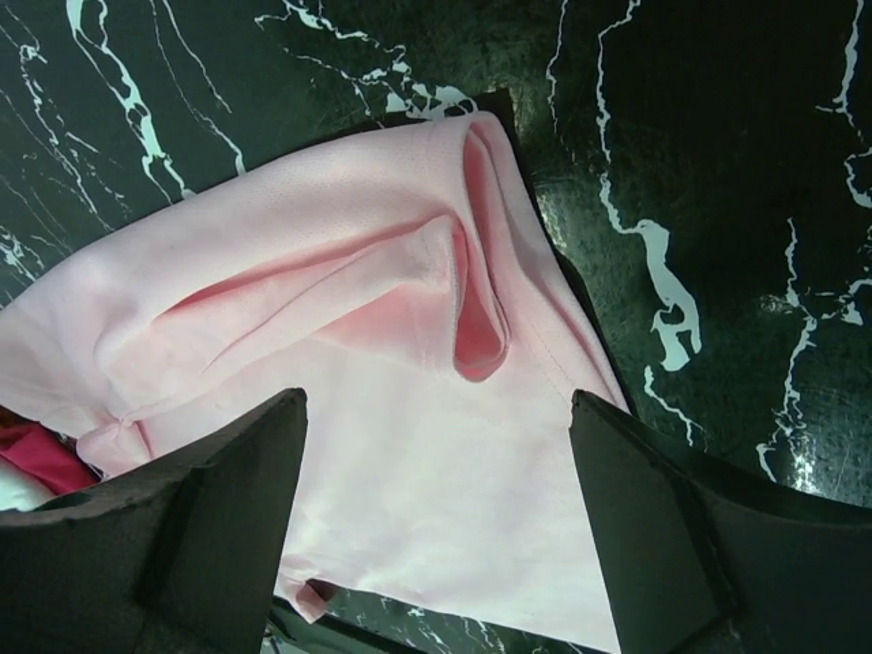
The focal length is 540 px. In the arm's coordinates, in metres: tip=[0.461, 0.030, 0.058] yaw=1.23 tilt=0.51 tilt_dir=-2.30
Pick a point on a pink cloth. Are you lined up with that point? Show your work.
Pink cloth: pixel (374, 271)
Going straight down, the gripper lands at: (491, 322)
Error right in the picture ~ -0.040 m
Error up in the picture ~ 0.012 m
Picture right, in the arm's axes = (cos(yaw), sin(yaw)) = (cos(1.23), sin(1.23)) = (0.334, 0.942)
Picture up, in the arm's axes = (-sin(yaw), cos(yaw)) = (-0.942, 0.334)
Move = error right * picture right + error up * picture up = -0.040 * (0.334, 0.942) + 0.012 * (-0.942, 0.334) = (-0.025, -0.034) m
Goal = tip + move = (0.461, 0.030) + (-0.025, -0.034) = (0.436, -0.004) m
Length of the move = sqrt((-0.025)**2 + (-0.034)**2) = 0.042 m
Lined up (within 0.02 m)? 0.042 >= 0.02, so no
